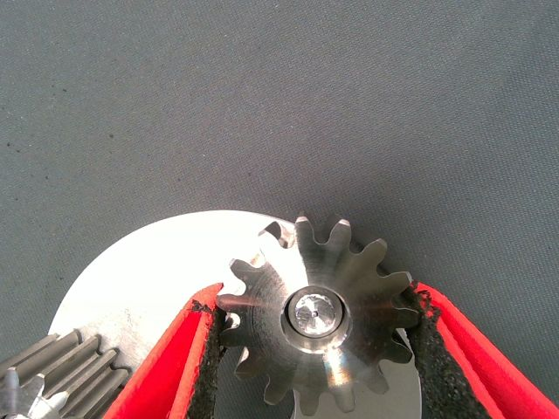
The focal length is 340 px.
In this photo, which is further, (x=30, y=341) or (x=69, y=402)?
(x=30, y=341)

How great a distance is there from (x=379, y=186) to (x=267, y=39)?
6.6 centimetres

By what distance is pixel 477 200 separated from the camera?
119 millimetres

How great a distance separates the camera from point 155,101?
122mm

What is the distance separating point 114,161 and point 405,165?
10.6 centimetres

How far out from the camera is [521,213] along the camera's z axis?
0.12 metres

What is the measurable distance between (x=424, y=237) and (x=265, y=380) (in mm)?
78

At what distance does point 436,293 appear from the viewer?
8.0cm

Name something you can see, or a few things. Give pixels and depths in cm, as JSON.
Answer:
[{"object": "round steel plate", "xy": [149, 279], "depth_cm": 11.9}, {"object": "larger gear", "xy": [316, 317], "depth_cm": 7.8}]

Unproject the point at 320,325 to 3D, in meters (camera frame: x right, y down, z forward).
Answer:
(0.008, 0.028, 0.078)

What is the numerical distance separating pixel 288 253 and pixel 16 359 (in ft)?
0.31

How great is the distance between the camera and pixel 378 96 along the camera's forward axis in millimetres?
118

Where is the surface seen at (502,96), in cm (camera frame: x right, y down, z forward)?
(7.6, -3.8, 11.6)

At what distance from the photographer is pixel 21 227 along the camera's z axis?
0.417 ft

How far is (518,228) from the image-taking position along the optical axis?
0.12m

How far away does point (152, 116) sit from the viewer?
0.400ft
